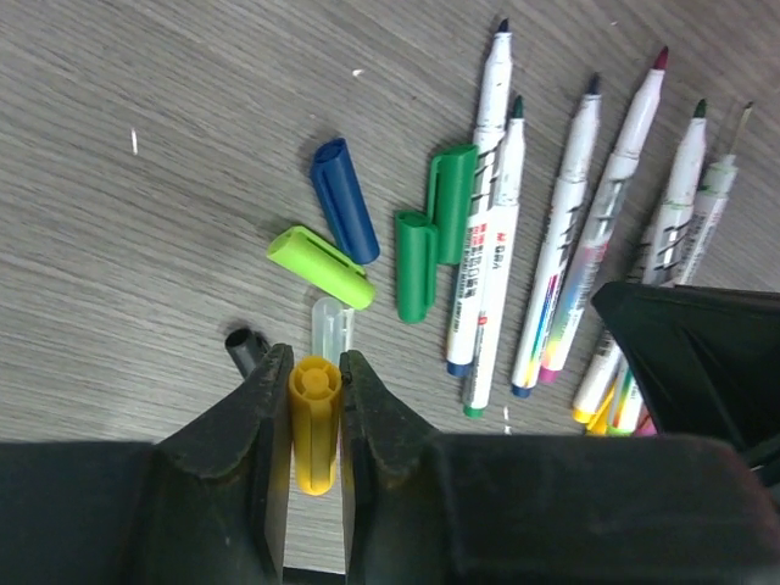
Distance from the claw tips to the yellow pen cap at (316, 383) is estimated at 3.0 centimeters.
